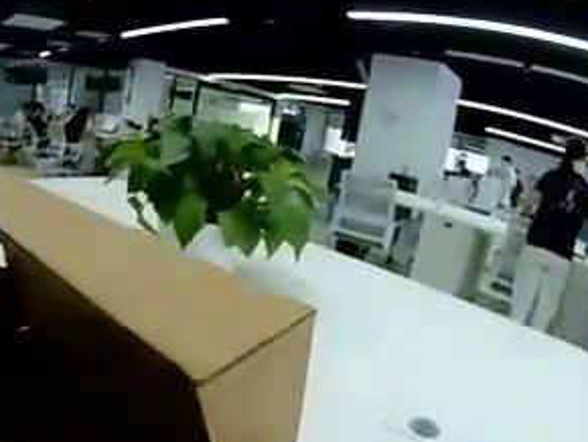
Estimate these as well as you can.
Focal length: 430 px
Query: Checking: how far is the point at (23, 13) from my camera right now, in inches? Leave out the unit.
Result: 175.8
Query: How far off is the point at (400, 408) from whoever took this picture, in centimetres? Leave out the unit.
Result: 48.4
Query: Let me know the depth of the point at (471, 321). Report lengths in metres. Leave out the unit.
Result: 0.859
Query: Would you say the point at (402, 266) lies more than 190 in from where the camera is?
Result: No
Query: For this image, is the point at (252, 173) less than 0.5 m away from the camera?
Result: No
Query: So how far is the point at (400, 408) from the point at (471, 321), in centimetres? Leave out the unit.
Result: 45.3
